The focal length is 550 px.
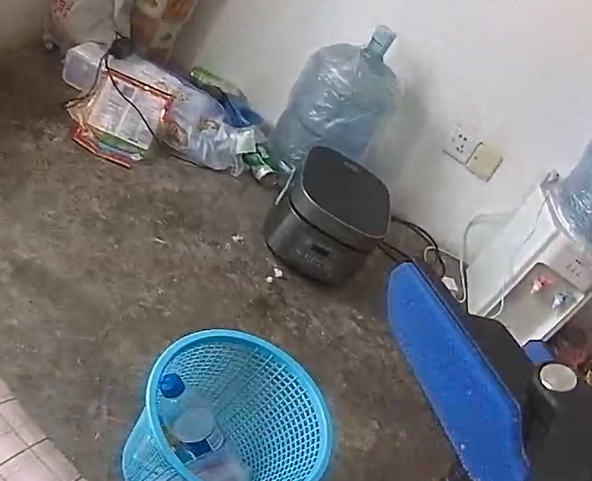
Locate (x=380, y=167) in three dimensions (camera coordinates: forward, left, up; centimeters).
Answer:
(165.8, -26.0, 21.3)

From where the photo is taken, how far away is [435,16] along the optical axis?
4.577ft

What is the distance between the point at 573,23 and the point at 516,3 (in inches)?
7.06

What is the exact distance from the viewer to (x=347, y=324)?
48.43 inches

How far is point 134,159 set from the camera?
122.9 cm

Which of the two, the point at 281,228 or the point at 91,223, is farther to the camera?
the point at 281,228

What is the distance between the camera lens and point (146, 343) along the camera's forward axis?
915 millimetres

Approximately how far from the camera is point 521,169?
1535mm

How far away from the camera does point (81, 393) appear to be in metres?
0.782

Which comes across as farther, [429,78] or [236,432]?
[429,78]

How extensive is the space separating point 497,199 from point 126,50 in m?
1.166

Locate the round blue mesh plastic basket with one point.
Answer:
(228, 428)

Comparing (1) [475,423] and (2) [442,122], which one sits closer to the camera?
(1) [475,423]

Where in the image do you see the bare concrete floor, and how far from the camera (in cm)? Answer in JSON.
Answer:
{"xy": [80, 225], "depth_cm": 101.0}

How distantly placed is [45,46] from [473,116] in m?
1.241

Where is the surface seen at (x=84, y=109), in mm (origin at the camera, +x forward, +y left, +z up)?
(1207, 497, 304)

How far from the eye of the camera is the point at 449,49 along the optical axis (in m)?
1.431

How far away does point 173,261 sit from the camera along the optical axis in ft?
3.559

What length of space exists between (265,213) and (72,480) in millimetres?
1119
